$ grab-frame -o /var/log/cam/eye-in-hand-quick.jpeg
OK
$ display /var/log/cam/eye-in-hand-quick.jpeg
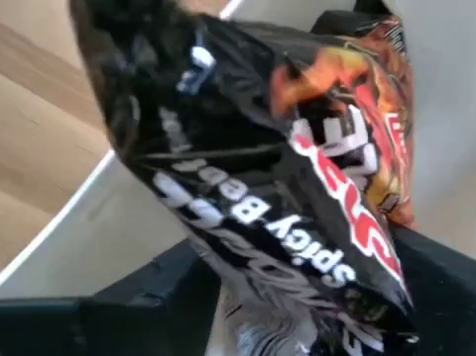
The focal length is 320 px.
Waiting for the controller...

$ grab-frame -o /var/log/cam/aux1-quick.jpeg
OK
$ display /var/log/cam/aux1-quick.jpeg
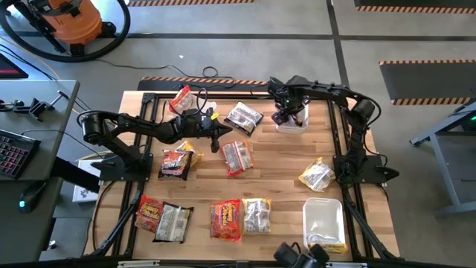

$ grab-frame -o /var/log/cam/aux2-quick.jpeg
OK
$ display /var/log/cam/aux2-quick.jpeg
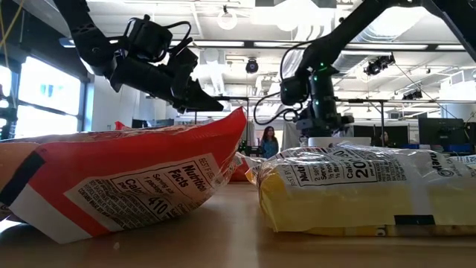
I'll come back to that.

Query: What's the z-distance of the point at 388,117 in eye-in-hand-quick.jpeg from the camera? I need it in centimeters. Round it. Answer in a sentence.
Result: Relative to the camera, the point at 388,117 in eye-in-hand-quick.jpeg sits at a depth of 8 centimeters.
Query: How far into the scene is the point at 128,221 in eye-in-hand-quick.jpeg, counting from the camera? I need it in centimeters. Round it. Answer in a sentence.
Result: The camera is separated from the point at 128,221 in eye-in-hand-quick.jpeg by 15 centimeters.
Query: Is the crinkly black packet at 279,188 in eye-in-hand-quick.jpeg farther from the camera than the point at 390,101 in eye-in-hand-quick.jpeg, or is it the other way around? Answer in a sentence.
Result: Measured from the camera, the farther of the crinkly black packet at 279,188 in eye-in-hand-quick.jpeg and the point at 390,101 in eye-in-hand-quick.jpeg is the point at 390,101 in eye-in-hand-quick.jpeg.
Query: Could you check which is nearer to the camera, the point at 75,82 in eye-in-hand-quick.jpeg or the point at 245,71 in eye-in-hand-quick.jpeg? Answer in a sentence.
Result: Between the point at 75,82 in eye-in-hand-quick.jpeg and the point at 245,71 in eye-in-hand-quick.jpeg, the one more in the foreground is the point at 245,71 in eye-in-hand-quick.jpeg.
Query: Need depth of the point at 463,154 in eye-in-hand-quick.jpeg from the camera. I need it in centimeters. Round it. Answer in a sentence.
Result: The range from the camera to the point at 463,154 in eye-in-hand-quick.jpeg is 14 centimeters.
